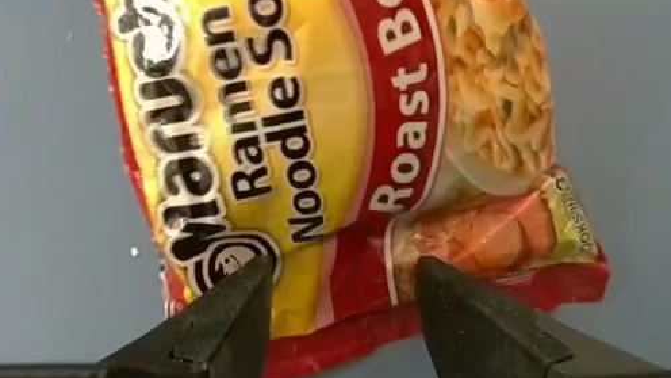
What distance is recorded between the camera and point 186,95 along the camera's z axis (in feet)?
0.297

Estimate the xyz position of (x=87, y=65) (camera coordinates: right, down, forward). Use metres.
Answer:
(-0.093, -0.046, 0.158)

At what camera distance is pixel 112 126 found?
148 mm

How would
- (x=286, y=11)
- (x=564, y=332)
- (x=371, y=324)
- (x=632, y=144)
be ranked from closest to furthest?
(x=564, y=332) < (x=286, y=11) < (x=371, y=324) < (x=632, y=144)

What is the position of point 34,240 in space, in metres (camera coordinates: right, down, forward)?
(-0.098, 0.017, 0.135)

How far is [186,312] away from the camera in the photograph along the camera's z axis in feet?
0.238

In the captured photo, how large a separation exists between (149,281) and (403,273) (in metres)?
0.077

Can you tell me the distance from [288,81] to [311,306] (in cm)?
5.5

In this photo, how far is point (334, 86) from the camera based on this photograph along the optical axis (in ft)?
0.315

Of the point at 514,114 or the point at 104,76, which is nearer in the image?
the point at 514,114

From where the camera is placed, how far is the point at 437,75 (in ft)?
0.336

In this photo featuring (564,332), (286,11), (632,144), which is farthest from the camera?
(632,144)

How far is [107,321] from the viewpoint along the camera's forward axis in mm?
126

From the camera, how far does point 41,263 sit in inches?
5.22

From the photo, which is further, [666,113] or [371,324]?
[666,113]

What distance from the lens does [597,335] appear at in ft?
0.400

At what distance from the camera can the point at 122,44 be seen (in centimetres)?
8.9

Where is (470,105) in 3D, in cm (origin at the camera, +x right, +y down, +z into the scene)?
(3.1, -2.0, 10.6)

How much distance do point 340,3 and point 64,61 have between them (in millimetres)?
121

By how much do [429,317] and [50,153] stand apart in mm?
135

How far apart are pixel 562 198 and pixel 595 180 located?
0.030 m

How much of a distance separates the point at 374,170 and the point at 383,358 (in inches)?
2.15
